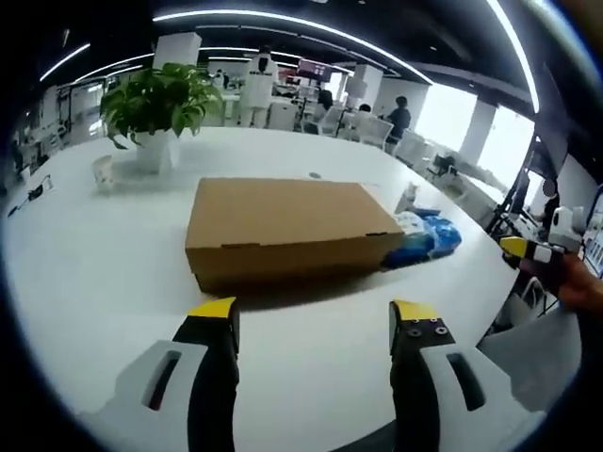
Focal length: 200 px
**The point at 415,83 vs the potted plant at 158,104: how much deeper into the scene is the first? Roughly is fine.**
About 4.2m further away.

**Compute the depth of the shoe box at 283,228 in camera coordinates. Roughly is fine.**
0.2m or so.

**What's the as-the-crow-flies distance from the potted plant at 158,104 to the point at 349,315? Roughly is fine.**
My estimate is 0.6m.

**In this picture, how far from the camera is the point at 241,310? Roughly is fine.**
About 0.2m from the camera.

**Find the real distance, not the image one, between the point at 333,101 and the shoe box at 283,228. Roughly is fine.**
That's roughly 3.2m.

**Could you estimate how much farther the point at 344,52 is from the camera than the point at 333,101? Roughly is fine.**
Approximately 1.6m.

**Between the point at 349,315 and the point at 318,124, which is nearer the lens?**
The point at 349,315 is nearer.

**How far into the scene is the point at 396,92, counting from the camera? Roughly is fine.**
It's roughly 5.2m from the lens.

